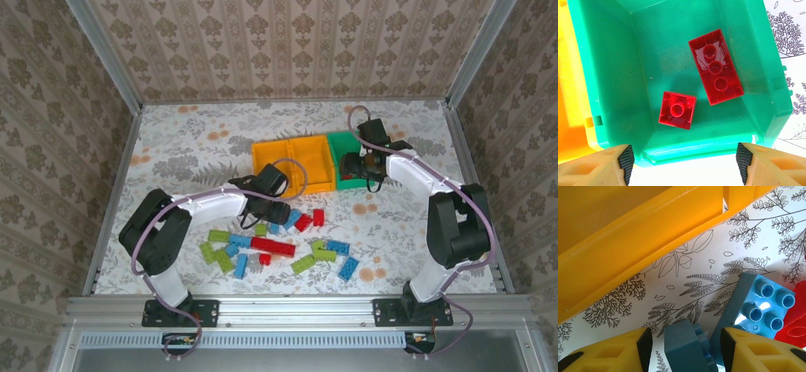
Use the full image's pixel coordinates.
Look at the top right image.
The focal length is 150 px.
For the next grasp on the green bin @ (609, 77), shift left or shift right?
left
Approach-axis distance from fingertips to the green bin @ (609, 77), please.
about 38 millimeters
